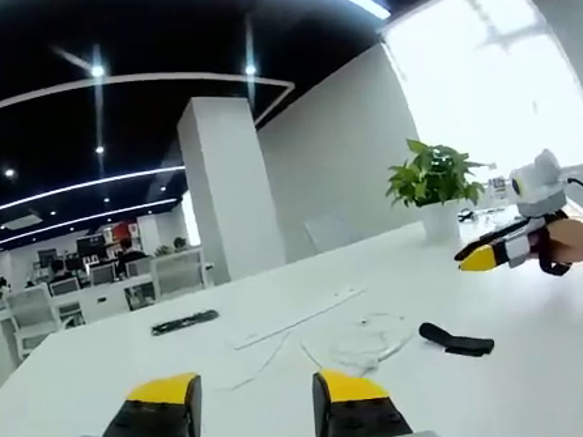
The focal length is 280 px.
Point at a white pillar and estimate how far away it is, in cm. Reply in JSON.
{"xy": [216, 130], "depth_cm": 279.0}
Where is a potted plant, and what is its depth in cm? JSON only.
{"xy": [434, 182], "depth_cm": 72.6}
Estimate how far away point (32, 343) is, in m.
1.47
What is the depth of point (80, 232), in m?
4.78
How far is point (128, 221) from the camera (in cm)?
501.7
